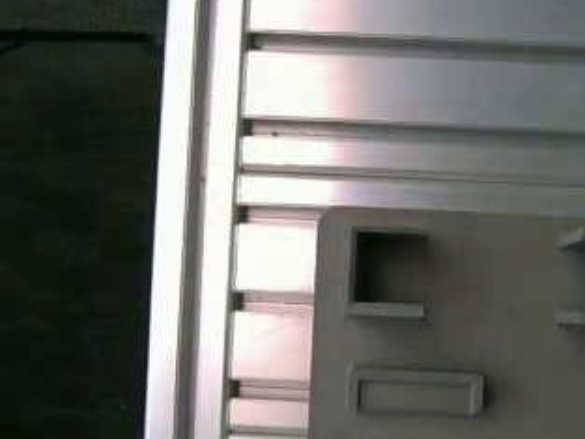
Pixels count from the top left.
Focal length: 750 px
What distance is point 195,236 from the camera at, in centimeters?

35.2 cm

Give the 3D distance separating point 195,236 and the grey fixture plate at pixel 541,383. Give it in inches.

6.7 in

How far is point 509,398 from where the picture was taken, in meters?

0.314 m

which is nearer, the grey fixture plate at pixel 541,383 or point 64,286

the grey fixture plate at pixel 541,383

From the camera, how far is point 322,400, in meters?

0.325 m

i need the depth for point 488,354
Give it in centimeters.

31.8 cm

